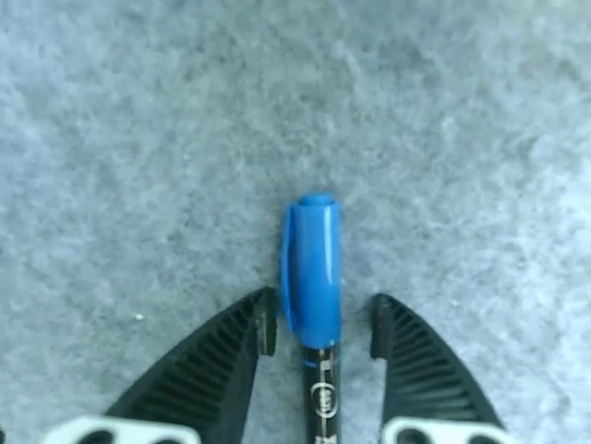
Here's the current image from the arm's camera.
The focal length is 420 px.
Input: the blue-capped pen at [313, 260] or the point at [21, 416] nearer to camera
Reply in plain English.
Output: the blue-capped pen at [313, 260]
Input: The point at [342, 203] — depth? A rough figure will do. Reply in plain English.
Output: Depth: 4 inches.
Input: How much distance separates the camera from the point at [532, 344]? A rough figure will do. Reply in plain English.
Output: 5 inches from the camera.
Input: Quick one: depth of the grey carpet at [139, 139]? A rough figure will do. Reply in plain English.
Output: About 4 inches.
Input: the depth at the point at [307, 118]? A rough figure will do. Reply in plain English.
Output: The depth is 4 inches.
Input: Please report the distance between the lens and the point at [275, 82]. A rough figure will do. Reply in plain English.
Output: Maybe 4 inches.
